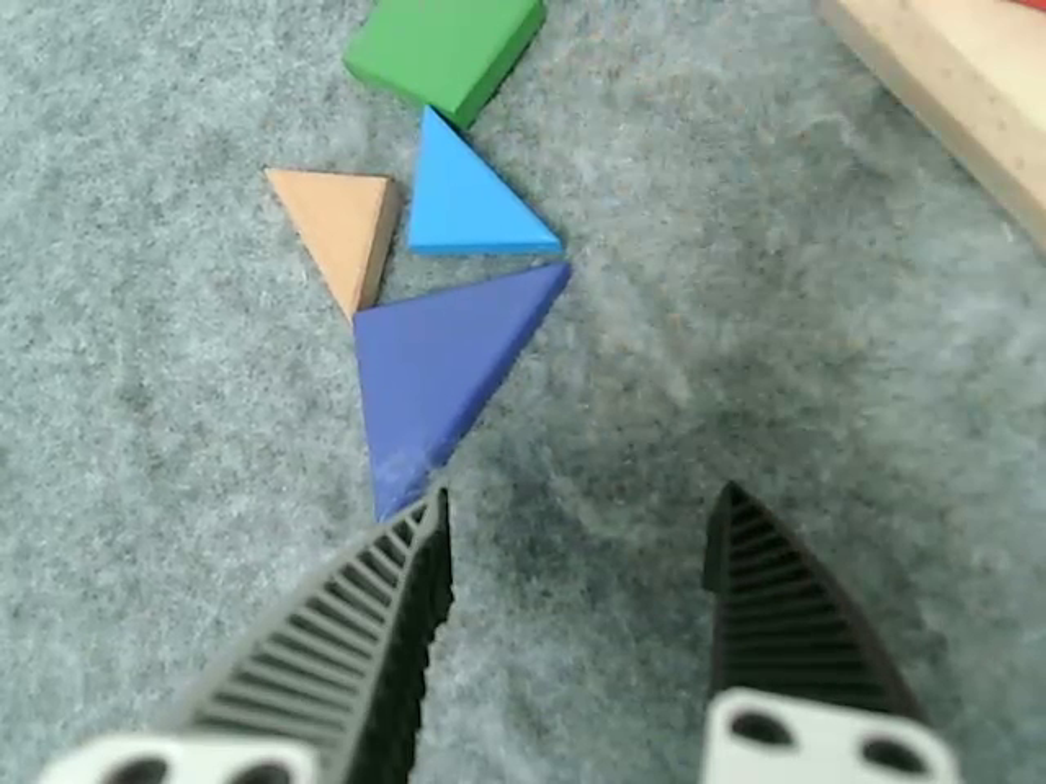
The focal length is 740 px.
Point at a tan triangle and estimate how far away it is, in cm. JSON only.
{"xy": [340, 229], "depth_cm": 15.0}
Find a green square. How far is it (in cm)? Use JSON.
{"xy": [443, 48], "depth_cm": 15.4}
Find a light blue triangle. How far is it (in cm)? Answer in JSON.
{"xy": [466, 200], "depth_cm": 14.5}
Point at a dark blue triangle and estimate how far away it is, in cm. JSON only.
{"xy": [437, 363], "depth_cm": 13.6}
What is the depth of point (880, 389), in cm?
12.5
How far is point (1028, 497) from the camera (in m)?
0.116
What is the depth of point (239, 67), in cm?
17.8
